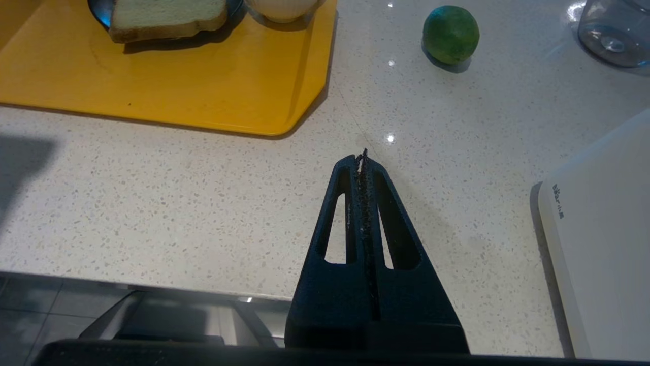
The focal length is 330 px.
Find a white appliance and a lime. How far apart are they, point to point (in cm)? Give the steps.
White appliance: pixel (594, 193), depth ~ 26.4 cm
Lime: pixel (450, 33), depth ~ 39.4 cm
Gap in the image plane ~ 20.0 cm
Depth gap = 39.4 - 26.4 = 13.0 cm
Total distance = sqrt(gap in the image plane**2 + depth gap**2) = sqrt(20.0**2 + 13.0**2) = 23.9 cm
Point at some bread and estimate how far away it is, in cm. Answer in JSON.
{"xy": [145, 19], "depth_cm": 38.3}
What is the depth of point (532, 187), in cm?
36.1
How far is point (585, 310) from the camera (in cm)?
26.0
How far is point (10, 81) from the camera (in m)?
0.37
